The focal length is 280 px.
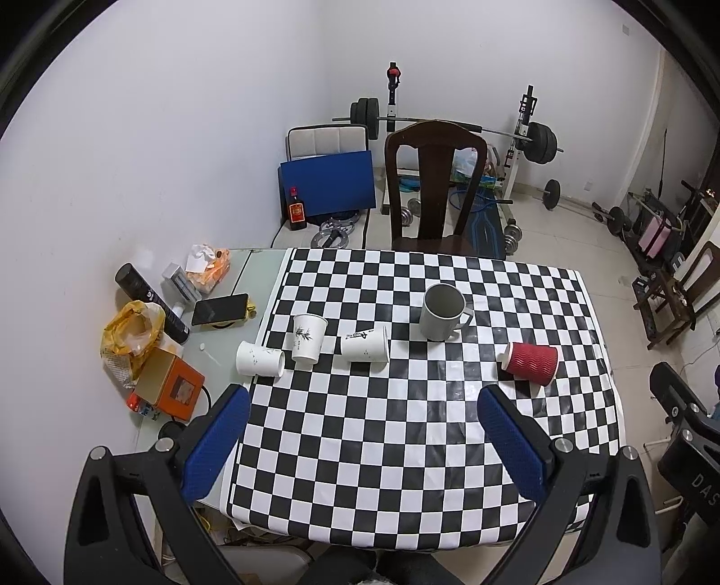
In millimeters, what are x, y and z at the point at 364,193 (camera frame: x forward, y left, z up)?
(1277, -14, 544)

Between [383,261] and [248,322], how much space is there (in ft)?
1.25

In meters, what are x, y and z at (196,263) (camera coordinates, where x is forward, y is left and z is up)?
(0.666, 0.460, 0.116)

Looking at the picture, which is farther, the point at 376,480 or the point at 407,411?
the point at 407,411

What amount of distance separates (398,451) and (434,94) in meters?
2.30

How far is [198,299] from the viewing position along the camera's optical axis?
0.67 m

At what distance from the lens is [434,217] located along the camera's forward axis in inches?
45.49

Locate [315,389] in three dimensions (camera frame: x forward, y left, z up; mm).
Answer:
(538, 93, -171)

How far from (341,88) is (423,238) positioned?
4.987 feet

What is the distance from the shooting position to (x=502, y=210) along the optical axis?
2.01 metres

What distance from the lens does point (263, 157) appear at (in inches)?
39.49

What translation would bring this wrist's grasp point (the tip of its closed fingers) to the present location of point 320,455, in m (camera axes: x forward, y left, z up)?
(0.330, 0.078, -0.247)

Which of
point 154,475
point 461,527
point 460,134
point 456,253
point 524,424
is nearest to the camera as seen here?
point 154,475

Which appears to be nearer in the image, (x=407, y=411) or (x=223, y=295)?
(x=407, y=411)

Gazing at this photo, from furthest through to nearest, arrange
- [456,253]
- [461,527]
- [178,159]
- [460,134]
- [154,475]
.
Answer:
[456,253] > [460,134] > [178,159] > [461,527] > [154,475]

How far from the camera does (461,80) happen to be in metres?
1.49

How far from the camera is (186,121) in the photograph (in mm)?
512

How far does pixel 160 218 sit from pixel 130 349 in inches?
13.43

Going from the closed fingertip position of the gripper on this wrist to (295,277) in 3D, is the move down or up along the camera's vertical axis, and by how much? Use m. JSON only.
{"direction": "up", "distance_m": 0.106}

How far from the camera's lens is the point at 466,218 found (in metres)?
1.19

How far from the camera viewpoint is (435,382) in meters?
0.53

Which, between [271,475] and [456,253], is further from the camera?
[456,253]

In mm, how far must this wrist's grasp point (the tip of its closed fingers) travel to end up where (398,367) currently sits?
444

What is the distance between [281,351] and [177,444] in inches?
19.14

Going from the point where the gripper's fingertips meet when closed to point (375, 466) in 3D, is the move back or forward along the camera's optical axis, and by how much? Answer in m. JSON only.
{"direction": "forward", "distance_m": 0.314}

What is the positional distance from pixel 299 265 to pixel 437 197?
0.70 meters

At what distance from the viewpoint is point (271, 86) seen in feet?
2.89
